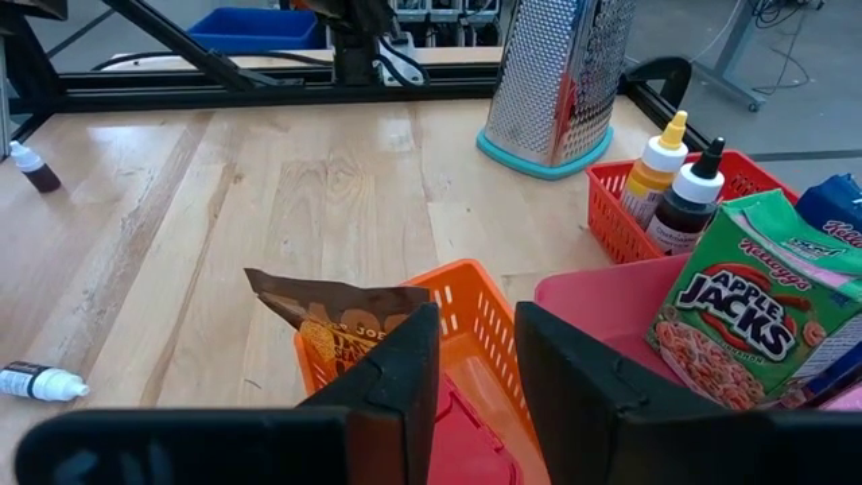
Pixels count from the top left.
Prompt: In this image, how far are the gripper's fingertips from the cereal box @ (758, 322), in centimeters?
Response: roughly 19.6 centimeters

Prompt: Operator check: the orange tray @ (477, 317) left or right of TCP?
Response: right

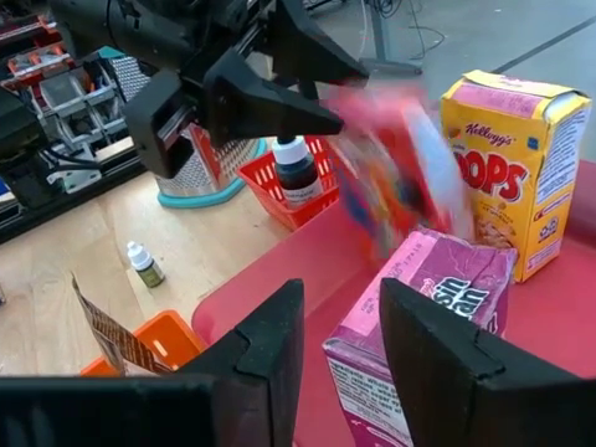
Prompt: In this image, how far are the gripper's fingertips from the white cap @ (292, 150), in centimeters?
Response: roughly 22.4 centimeters

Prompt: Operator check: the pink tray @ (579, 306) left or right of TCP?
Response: right

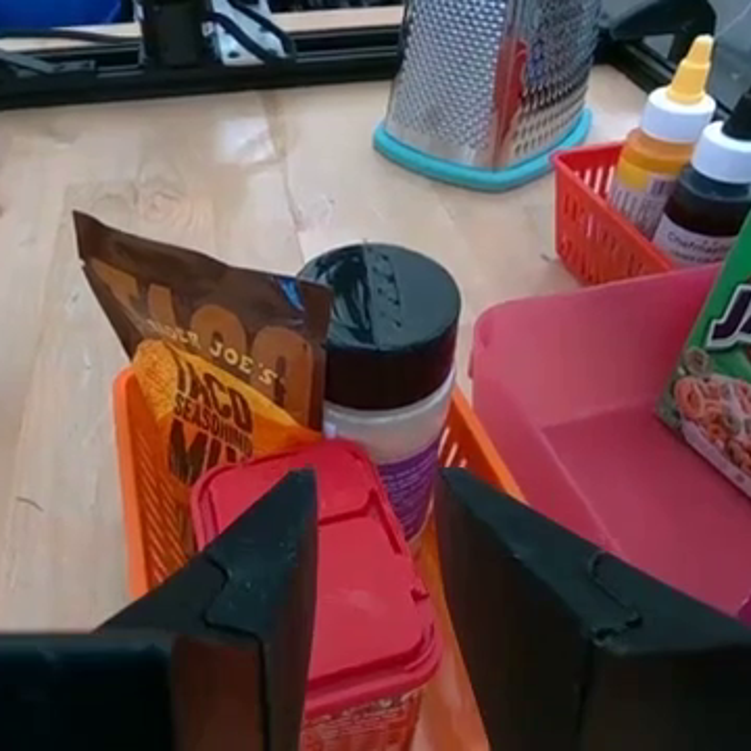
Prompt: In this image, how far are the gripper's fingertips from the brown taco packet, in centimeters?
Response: roughly 7.8 centimeters

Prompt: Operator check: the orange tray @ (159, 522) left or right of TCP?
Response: left

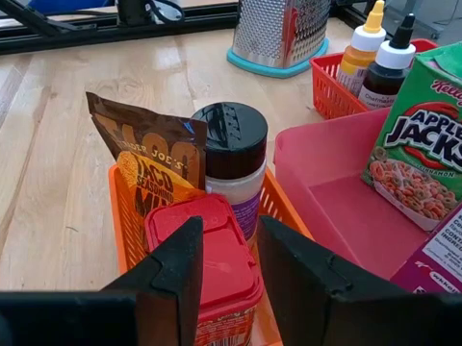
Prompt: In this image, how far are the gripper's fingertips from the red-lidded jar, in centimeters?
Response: roughly 4.3 centimeters

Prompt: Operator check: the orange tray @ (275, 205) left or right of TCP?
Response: right

